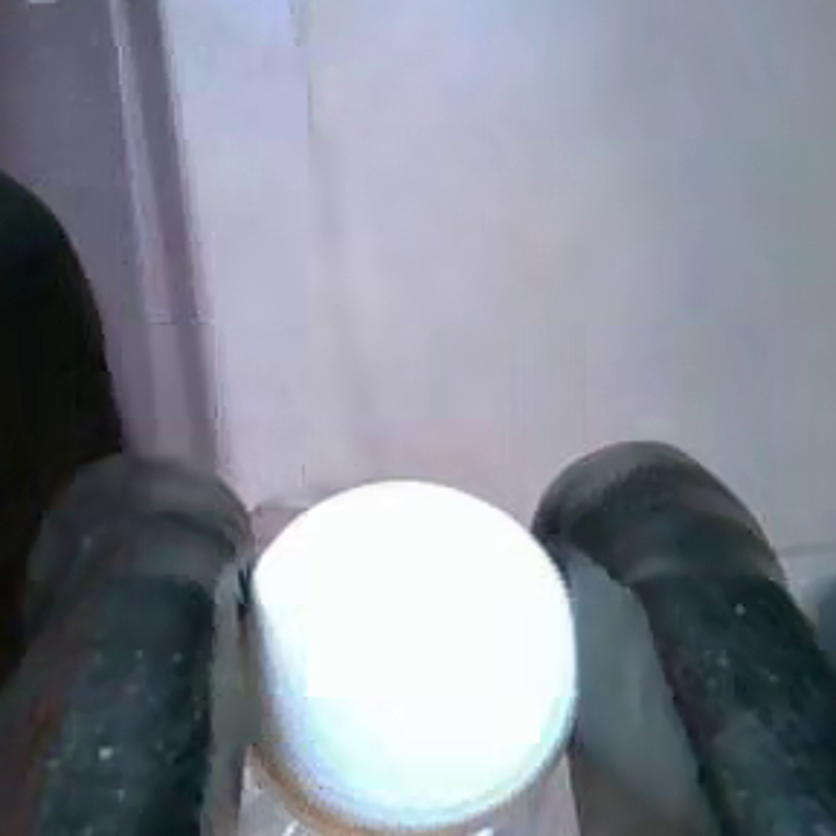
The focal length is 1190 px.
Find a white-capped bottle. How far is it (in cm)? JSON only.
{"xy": [410, 654], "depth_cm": 8.6}
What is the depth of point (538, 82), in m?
0.70
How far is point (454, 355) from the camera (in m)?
0.70
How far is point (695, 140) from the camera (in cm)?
67.1
